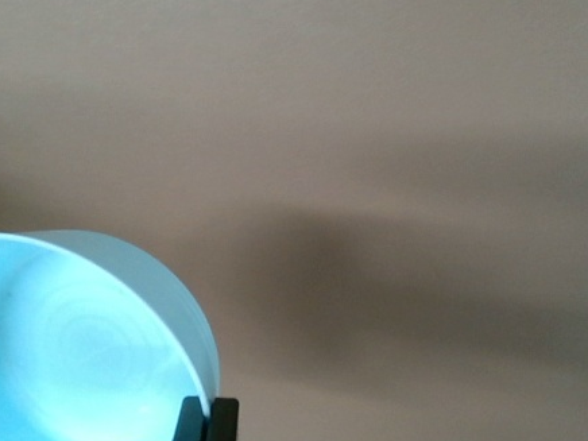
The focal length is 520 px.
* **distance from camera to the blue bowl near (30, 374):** 19.2 cm
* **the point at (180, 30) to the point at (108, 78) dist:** 5.7 cm
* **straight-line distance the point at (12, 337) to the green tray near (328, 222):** not in this picture
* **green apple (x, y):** not visible
